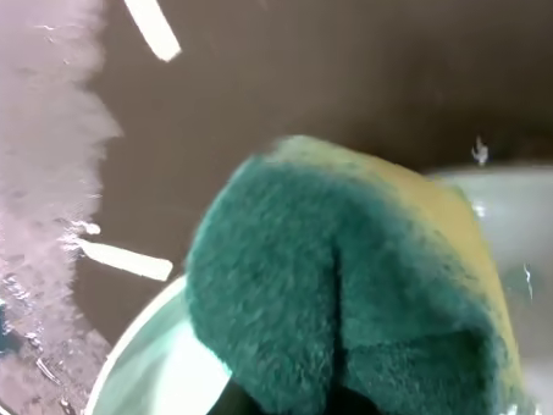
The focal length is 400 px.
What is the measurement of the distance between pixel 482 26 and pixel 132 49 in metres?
0.065

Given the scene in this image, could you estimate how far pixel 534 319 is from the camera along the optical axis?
0.089 meters

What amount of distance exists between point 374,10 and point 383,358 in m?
0.061

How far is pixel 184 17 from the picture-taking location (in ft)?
0.245

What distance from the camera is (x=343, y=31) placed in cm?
7.2

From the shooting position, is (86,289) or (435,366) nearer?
(435,366)

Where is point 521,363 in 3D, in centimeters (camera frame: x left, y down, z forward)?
(-5.9, 3.8, 9.2)

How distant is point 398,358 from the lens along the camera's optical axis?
0.066 meters

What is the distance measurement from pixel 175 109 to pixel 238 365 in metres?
0.051

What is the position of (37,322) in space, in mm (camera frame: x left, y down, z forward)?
(63, 30, 107)

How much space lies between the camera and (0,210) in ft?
0.311

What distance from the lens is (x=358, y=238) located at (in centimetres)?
6.7

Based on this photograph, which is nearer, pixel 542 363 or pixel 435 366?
pixel 435 366

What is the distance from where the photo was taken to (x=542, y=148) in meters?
0.076

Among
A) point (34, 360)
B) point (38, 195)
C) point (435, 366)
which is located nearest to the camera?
point (435, 366)

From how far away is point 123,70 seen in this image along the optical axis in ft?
0.260

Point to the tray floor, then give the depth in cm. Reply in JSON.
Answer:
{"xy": [31, 170], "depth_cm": 8.9}

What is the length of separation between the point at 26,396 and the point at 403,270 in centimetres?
11.6
